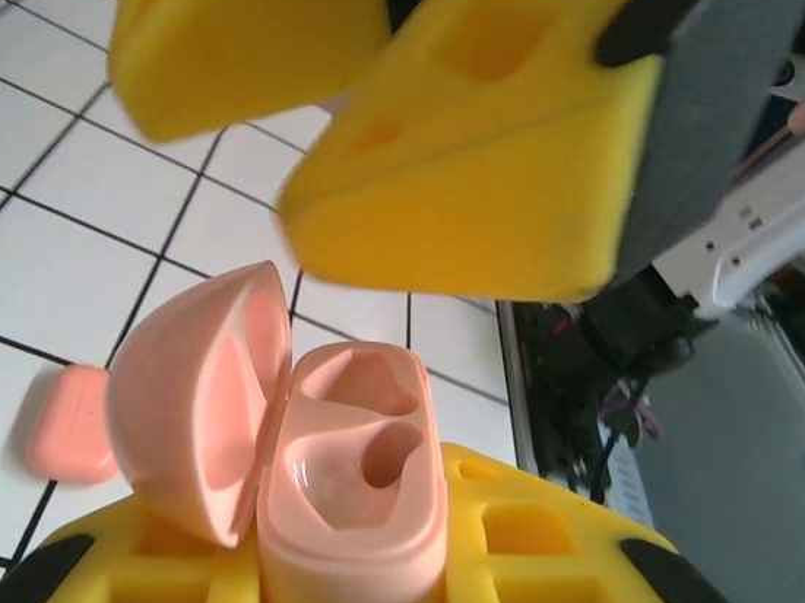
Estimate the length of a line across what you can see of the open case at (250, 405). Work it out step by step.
Actual size ≈ 4.2 cm
Opposite edges: (144, 320), (443, 560)
Size in the image = √((443 - 144)² + (560 - 320)²) = 383 px
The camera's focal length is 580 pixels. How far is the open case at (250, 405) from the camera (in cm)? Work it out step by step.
Distance from the camera = focal length × actual size / size in the image = 580 × 4.2 / 383 = 6.4 cm
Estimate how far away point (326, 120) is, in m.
0.621
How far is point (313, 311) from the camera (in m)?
0.432
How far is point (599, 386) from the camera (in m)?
0.478
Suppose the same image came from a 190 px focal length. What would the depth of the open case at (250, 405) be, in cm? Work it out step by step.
Distance from the camera = focal length × actual size / size in the image = 190 × 4.2 / 383 = 2.1 cm
